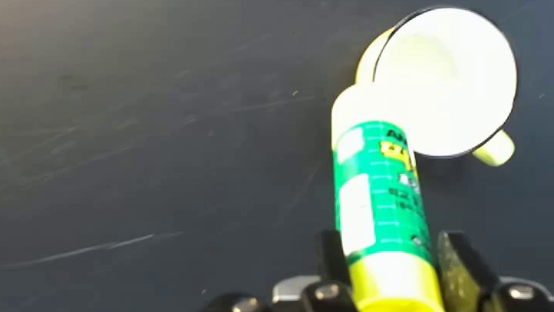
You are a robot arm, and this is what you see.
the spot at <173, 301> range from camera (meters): 0.46
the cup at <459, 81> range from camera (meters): 0.41
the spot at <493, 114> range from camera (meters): 0.37
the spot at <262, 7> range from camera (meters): 0.43
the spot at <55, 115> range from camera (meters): 0.44
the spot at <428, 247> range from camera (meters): 0.17
